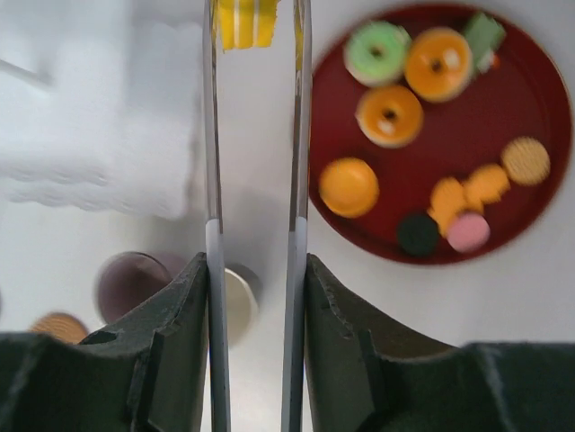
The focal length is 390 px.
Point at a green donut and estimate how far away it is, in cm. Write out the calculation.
Position in the image: (379, 40)
Endpoints: (345, 45), (405, 61)
Apparent size = √((405 − 345)² + (61 − 45)²) = 62 px
True size ≈ 7.1 cm
Depth = focal length × true size / apparent size = 390 × 7.1 / 62 = 44.7 cm
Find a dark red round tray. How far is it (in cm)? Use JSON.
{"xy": [512, 105], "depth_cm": 44.1}
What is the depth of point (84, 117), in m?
0.37
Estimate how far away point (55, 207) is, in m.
0.52
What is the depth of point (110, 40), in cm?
36.4
